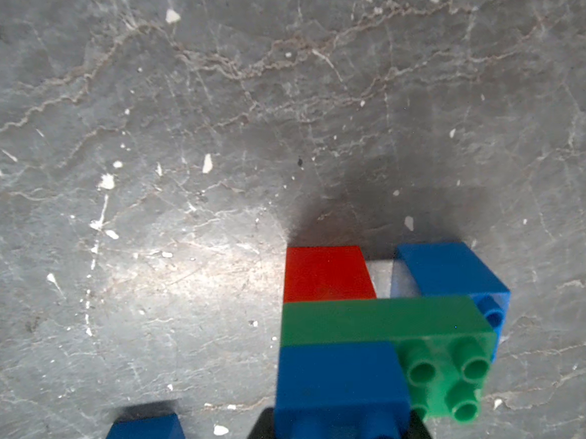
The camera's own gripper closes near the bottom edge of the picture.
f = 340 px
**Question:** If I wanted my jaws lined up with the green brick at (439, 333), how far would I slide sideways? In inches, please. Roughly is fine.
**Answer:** Right by 1 inch.

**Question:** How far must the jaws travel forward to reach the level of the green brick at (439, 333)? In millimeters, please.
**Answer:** 14 millimeters.

